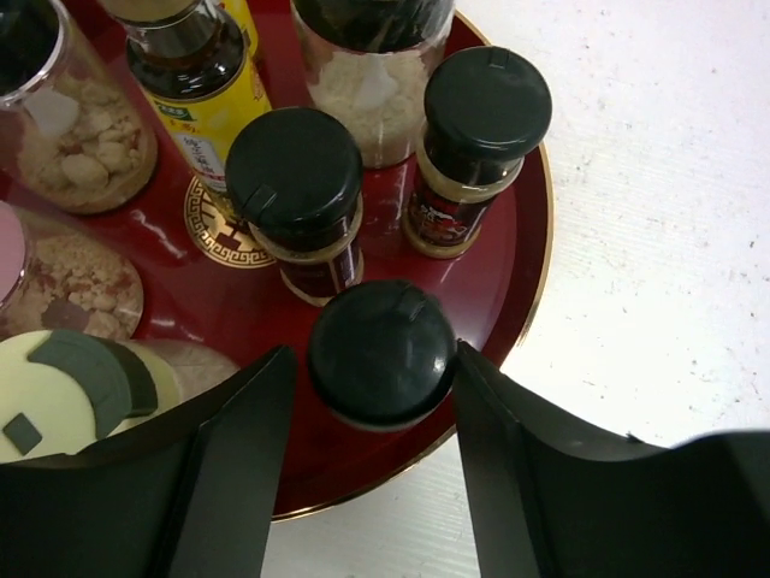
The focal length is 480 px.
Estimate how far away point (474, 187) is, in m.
0.168
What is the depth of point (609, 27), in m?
0.290
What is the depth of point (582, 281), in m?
0.248
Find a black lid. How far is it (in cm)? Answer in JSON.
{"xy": [383, 346], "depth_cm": 13.0}
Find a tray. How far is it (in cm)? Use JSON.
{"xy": [214, 292], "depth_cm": 23.5}
